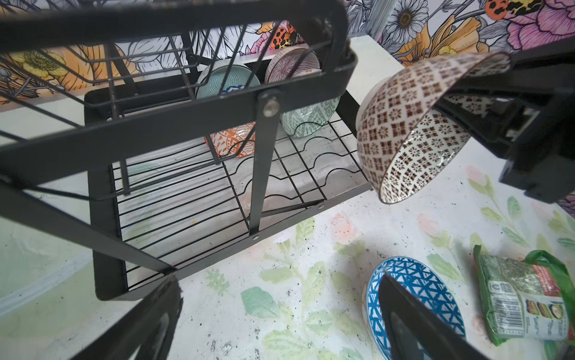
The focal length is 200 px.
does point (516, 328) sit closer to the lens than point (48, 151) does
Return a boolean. False
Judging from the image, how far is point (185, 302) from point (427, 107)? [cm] About 30.5 cm.
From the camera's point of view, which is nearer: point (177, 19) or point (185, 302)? Point (177, 19).
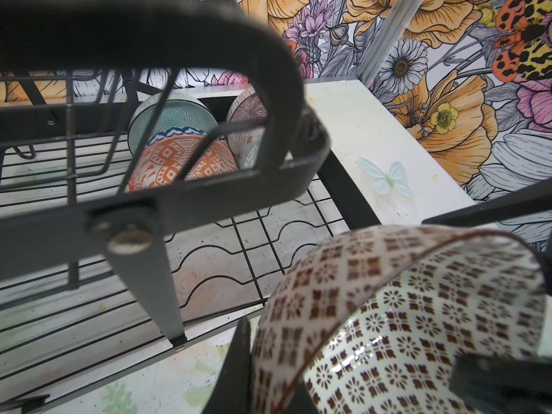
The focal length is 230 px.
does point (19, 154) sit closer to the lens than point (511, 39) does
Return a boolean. True
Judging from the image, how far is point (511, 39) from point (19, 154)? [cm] About 81.2 cm.
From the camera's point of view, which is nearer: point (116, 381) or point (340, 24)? Point (116, 381).
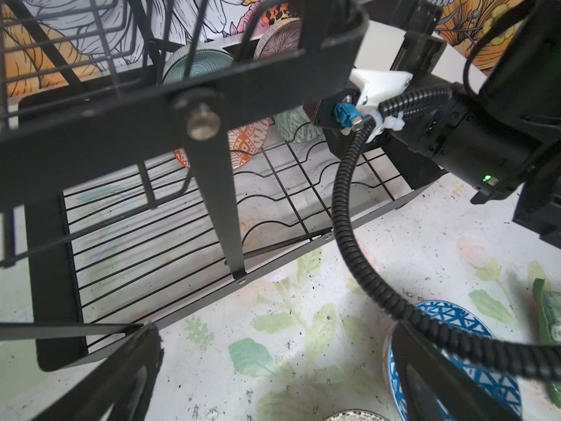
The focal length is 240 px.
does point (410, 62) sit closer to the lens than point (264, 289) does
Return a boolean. True
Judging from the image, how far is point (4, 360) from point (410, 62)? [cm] About 44.7 cm.
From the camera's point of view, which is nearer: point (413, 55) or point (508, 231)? Point (413, 55).
